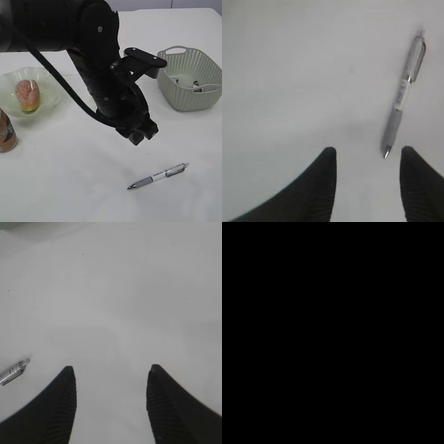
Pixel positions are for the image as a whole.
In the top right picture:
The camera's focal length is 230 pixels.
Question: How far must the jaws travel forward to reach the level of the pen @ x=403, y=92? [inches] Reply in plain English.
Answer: The pen @ x=403, y=92: 5 inches.

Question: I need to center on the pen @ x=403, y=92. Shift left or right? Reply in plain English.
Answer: I'd say right.

